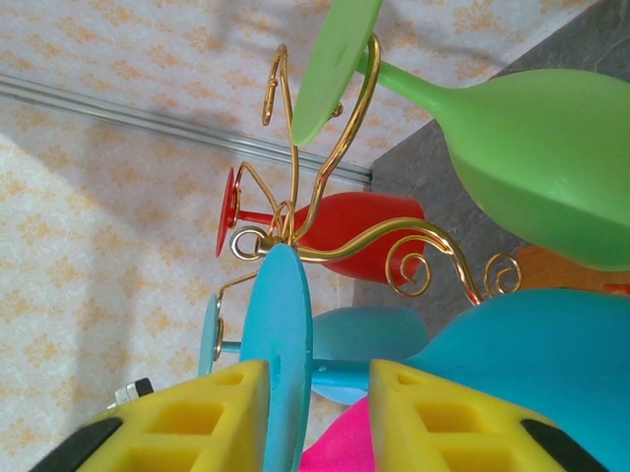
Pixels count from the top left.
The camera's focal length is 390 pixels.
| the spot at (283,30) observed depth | 21 in. |
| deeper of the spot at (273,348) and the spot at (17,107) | The spot at (17,107). |
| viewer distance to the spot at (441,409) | 3 in. |
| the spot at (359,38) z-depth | 5 in. |
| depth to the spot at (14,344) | 27 in. |
